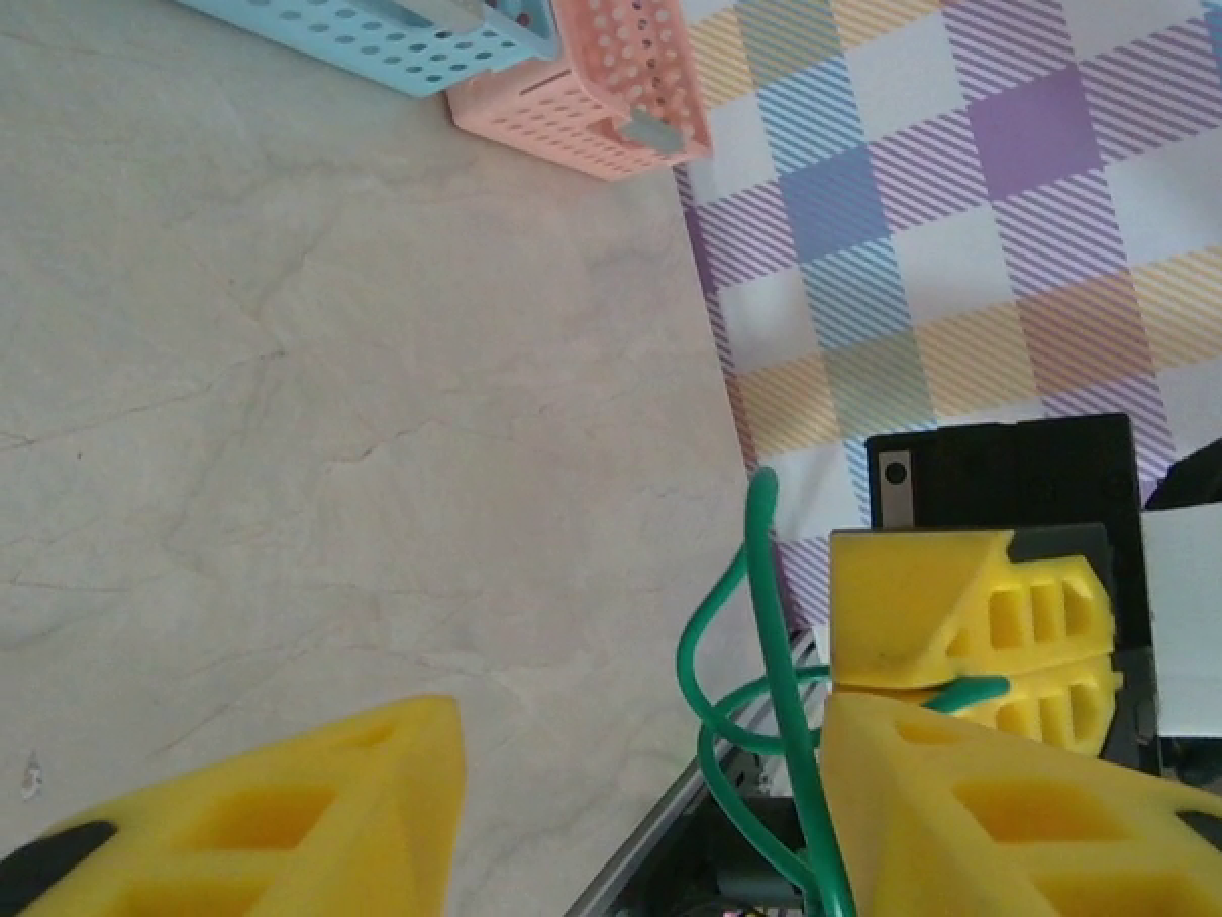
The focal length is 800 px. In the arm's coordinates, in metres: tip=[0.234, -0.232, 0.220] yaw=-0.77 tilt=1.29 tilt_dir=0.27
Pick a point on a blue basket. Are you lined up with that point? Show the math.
Blue basket: pixel (419, 19)
Spot straight below the gripper: left of the image
Error right in the image: about 0.046 m
Error up in the image: about 0.303 m
Image right, in the arm's axes = (cos(yaw), sin(yaw)) = (cos(-0.77), sin(-0.77)) = (0.718, -0.696)
Image up, in the arm's axes = (-sin(yaw), cos(yaw)) = (0.696, 0.718)
Move = error right * image right + error up * image up = 0.046 * (0.718, -0.696) + 0.303 * (0.696, 0.718) = (0.244, 0.186) m
New position = tip + move = (0.234, -0.232) + (0.244, 0.186) = (0.478, -0.046) m
Length of the move = sqrt(0.244^2 + 0.186^2) = 0.307 m
Lined up (within 0.02 m)? 0.307 >= 0.02, so no
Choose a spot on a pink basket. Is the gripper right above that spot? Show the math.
Pink basket: pixel (613, 110)
Spot straight below the gripper: left of the image
Error right in the image: about 0.156 m
Error up in the image: about 0.349 m
Image right, in the arm's axes = (cos(yaw), sin(yaw)) = (cos(-0.77), sin(-0.77)) = (0.718, -0.696)
Image up, in the arm's axes = (-sin(yaw), cos(yaw)) = (0.696, 0.718)
Move = error right * image right + error up * image up = 0.156 * (0.718, -0.696) + 0.349 * (0.696, 0.718) = (0.355, 0.142) m
New position = tip + move = (0.234, -0.232) + (0.355, 0.142) = (0.589, -0.090) m
Length of the move = sqrt(0.355^2 + 0.142^2) = 0.382 m
Lined up (within 0.02 m)? 0.382 >= 0.02, so no
